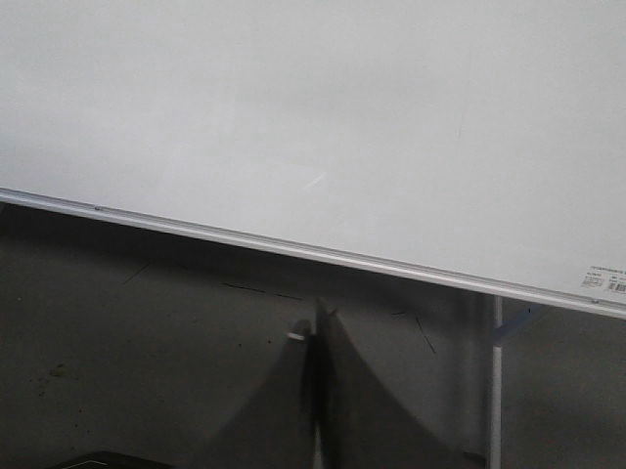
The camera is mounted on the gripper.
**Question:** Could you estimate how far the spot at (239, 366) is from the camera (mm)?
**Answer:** 1107 mm

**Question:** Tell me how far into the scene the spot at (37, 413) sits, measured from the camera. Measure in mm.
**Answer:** 1051 mm

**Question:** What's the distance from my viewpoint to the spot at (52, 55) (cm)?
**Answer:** 43.5 cm

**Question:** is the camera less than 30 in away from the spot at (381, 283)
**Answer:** no

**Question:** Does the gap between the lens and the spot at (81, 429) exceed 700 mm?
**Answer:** yes

